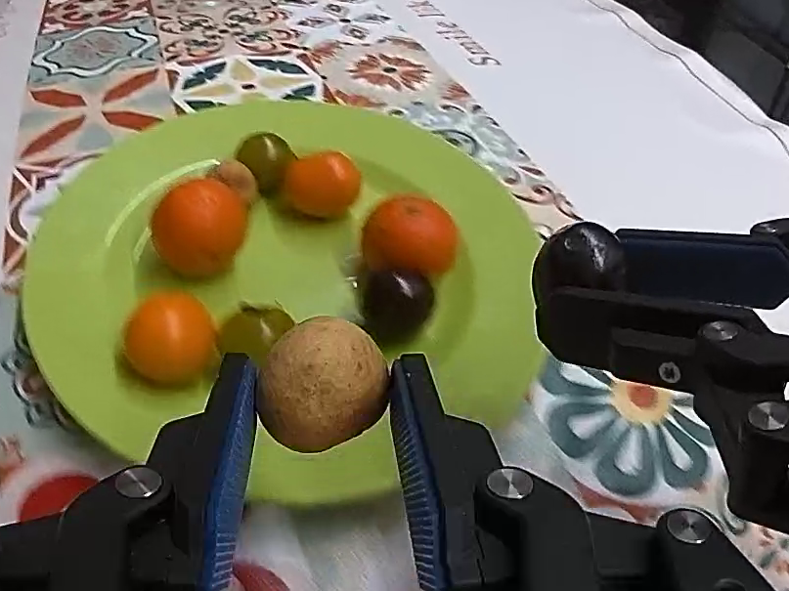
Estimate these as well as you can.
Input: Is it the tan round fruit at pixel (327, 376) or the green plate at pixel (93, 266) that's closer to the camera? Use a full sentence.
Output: Between the tan round fruit at pixel (327, 376) and the green plate at pixel (93, 266), the one more in the foreground is the tan round fruit.
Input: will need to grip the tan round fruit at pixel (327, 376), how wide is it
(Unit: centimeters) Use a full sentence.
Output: To fit around the tan round fruit at pixel (327, 376), the fingers should spread 3cm.
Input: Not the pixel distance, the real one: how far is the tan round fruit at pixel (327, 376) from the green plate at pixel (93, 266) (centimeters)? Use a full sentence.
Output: The 3D distance between the tan round fruit at pixel (327, 376) and the green plate at pixel (93, 266) comes to 16cm.
